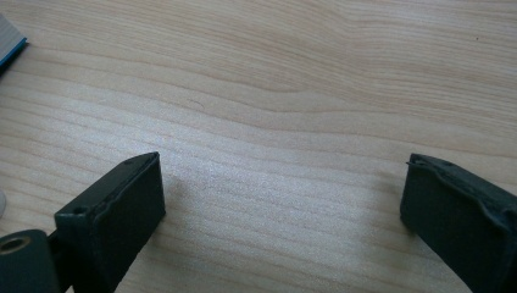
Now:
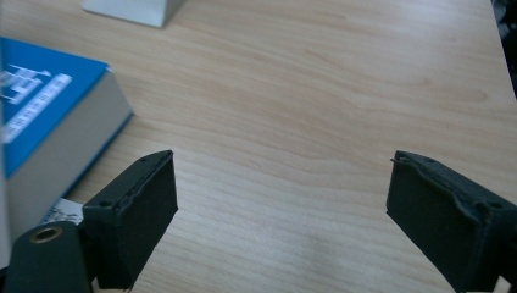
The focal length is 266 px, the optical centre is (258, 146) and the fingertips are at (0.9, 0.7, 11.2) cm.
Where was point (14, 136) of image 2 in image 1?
out of view
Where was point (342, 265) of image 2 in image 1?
[316, 240]
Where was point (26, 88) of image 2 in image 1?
out of view
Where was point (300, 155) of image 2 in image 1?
[262, 88]
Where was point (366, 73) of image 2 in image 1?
out of view
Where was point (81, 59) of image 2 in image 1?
out of view
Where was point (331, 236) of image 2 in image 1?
[301, 200]
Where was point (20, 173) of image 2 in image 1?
out of view
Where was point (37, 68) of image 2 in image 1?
out of view
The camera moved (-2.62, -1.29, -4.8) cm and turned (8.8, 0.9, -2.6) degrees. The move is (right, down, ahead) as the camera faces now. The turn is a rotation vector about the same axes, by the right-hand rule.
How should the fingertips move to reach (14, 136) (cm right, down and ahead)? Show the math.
In image 1: out of view, so can't triangulate
Depth by eye ≈ 11.8 cm
Right of the camera = (x - centre x) * depth / focal length = (14 - 258) * 11.8 / 266 = -10.8 cm
Down from the camera = (y - centre y) * depth / focal length = (136 - 146) * 11.8 / 266 = -0.4 cm
Offset = (right, down, depth) - fingertips = (-10.8, -0.4, 11.8) - (0.9, 0.7, 11.2) = (-11.7, -1.1, 0.6) cm
Is that point where the fingertips would close? no
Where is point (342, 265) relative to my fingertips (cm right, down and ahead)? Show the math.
In image 1: (316, 240)
Lens distortion: small
Corrected for the turn = (316, 240) rotated by (-8.8, -0.9, 2.6) degrees = (310, 291)
Disparity in x = 310 - 342 = -32 px
Pixels from centre = 310 - 258 = 52 px
Depth = (focal length * move right - pixels from centre * move ahead) / disparity = (266 * (-2.62) - 52 * (-4.8)) / (-32) = (-696.92 - (-249.6)) / (-32) = -447.32 / (-32) = 14.0 cm
Right of the camera = (x - centre x) * depth / focal length = (342 - 258) * 14.0 / 266 = 4.4 cm
Down from the camera = (y - centre y) * depth / focal length = (265 - 146) * 14.0 / 266 = 6.3 cm
Offset = (right, down, depth) - fingertips = (4.4, 6.3, 14.0) - (0.9, 0.7, 11.2) = (3.5, 5.6, 2.8) cm
Is that point where the fingertips would close? no
